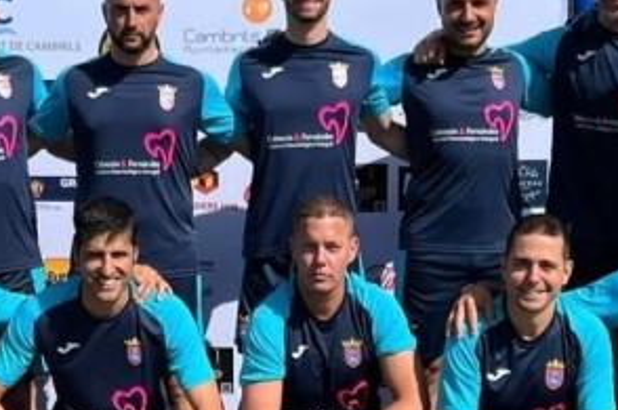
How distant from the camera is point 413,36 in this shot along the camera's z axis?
16.7 ft

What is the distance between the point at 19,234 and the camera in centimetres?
408

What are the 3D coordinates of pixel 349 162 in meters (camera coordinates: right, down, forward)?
(0.14, -0.15, 4.26)

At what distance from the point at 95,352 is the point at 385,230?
1.79 meters

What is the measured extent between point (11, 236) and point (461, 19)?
1754 millimetres

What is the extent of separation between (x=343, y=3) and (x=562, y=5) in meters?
0.93

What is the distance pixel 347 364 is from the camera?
151 inches

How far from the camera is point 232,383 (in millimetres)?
5096

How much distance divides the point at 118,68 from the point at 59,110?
0.26m

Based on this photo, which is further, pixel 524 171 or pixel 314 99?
pixel 524 171

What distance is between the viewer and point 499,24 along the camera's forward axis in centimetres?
511

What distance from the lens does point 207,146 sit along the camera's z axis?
4.30m

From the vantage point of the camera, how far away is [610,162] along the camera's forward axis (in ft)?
13.6

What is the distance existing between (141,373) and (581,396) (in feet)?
4.56

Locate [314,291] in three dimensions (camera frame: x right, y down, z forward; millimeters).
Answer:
(15, 282, 3806)

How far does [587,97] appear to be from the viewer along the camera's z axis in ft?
13.7

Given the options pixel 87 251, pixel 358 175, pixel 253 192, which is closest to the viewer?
pixel 87 251

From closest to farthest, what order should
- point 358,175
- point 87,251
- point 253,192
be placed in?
point 87,251, point 253,192, point 358,175

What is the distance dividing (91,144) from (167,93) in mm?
323

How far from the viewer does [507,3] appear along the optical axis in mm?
5111

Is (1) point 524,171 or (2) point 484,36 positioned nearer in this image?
(2) point 484,36

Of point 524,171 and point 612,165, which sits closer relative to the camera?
point 612,165

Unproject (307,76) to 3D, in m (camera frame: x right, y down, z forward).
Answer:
(-0.01, -0.46, 4.19)
